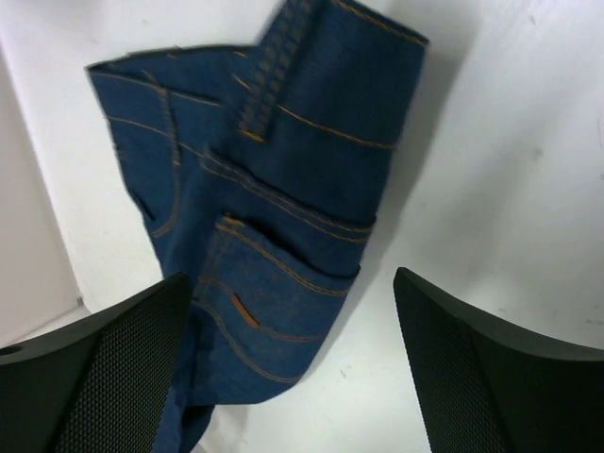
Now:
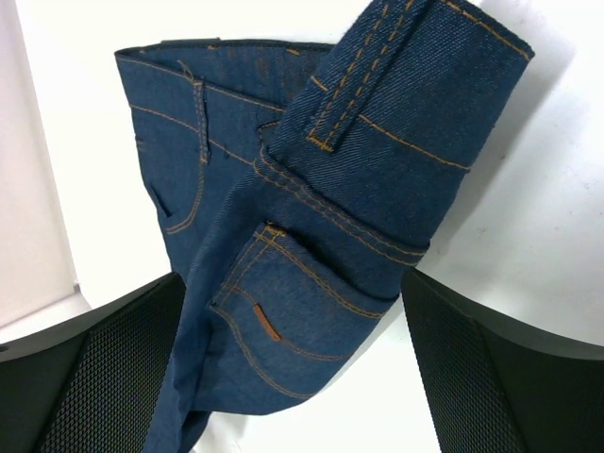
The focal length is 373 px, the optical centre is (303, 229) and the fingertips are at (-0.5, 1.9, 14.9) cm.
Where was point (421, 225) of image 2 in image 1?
[357, 202]
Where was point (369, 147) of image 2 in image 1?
[294, 135]
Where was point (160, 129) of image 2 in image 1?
[136, 137]
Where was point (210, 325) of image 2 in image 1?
[198, 319]
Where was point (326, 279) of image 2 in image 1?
[286, 262]
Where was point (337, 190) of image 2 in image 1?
[276, 177]
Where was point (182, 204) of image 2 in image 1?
[164, 207]
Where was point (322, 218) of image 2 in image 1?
[270, 205]
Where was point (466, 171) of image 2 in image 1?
[390, 149]
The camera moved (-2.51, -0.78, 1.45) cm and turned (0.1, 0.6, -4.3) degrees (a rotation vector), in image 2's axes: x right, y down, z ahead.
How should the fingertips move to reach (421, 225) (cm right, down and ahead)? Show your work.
In image 1: (357, 202)
Lens distortion: small
Corrected for the turn = (357, 202) rotated by (-0.1, -0.6, 4.3) degrees = (355, 207)
Disparity in x = 355 - 421 = -66 px
Pixels from centre = 355 - 303 = 52 px
Depth = (focal length · move right - pixels from centre · move ahead) / disparity = (373 · (-2.51) - 52 · 1.45) / (-66) = (-936.23 - 75.4) / (-66) = -1011.63 / (-66) = 15.3 cm
Right of the camera = (x - centre x) · depth / focal length = (421 - 303) · 15.3 / 373 = 4.8 cm
Down from the camera = (y - centre y) · depth / focal length = (225 - 229) · 15.3 / 373 = -0.2 cm
From the fingertips = (right, down, depth) - fingertips = (4.8, -0.2, 15.3) - (-0.5, 1.9, 14.9) = (5.3, -2.1, 0.4) cm
Between the fingers? no
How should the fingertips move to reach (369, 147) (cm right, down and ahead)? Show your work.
In image 1: (294, 135)
Lens distortion: small
Corrected for the turn = (294, 135) rotated by (-0.1, -0.6, 4.3) degrees = (297, 135)
Disparity in x = 297 - 369 = -72 px
Pixels from centre = 297 - 303 = -6 px
Depth = (focal length · move right - pixels from centre · move ahead) / disparity = (373 · (-2.51) - (-6) · 1.45) / (-72) = (-936.23 - (-8.7)) / (-72) = -927.53 / (-72) = 12.9 cm
Right of the camera = (x - centre x) · depth / focal length = (369 - 303) · 12.9 / 373 = 2.3 cm
Down from the camera = (y - centre y) · depth / focal length = (147 - 229) · 12.9 / 373 = -2.8 cm
From the fingertips = (right, down, depth) - fingertips = (2.3, -2.8, 12.9) - (-0.5, 1.9, 14.9) = (2.8, -4.7, -2.0) cm
Between the fingers? no
